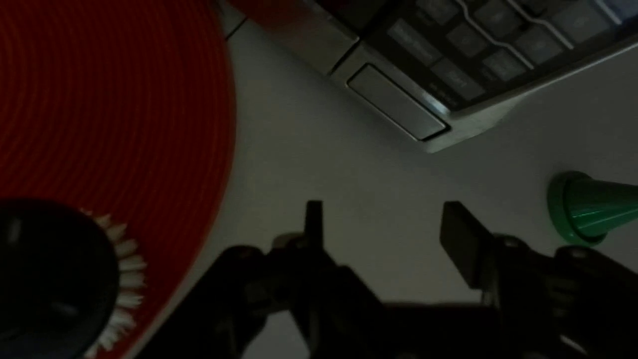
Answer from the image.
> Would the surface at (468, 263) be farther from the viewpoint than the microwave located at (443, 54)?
no
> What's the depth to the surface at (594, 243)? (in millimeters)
319 mm
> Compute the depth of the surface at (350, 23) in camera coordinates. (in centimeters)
19.0 cm
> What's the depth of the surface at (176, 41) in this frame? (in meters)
0.219 m
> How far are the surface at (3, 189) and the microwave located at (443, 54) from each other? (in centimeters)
21.7 cm
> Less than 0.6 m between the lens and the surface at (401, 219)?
yes
